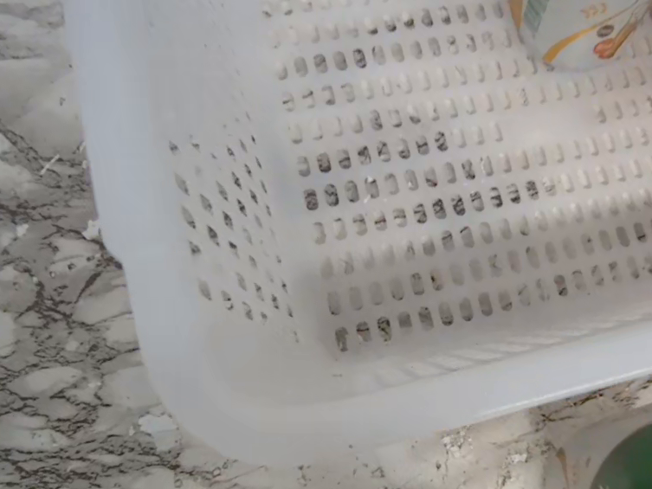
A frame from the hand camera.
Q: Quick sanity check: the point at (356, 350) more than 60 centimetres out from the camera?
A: Nope.
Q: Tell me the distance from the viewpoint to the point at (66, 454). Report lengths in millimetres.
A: The point at (66, 454) sits about 254 millimetres away.
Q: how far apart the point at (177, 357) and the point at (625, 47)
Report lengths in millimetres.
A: My estimate is 274 millimetres.
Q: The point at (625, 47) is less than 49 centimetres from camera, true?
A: Yep.
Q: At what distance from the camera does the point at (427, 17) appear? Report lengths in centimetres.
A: That's 31.4 centimetres.
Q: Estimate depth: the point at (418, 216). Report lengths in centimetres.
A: Roughly 27.9 centimetres from the viewpoint.
